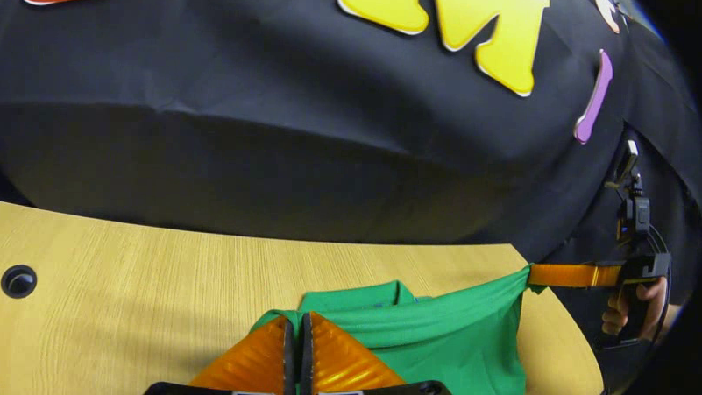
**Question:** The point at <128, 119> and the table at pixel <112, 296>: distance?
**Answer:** 20.6 centimeters

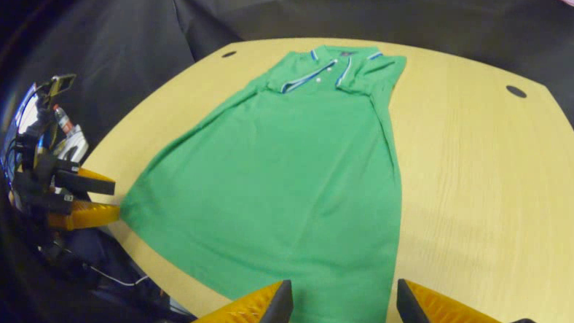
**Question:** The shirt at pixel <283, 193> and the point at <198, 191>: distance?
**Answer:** 12.0 centimeters

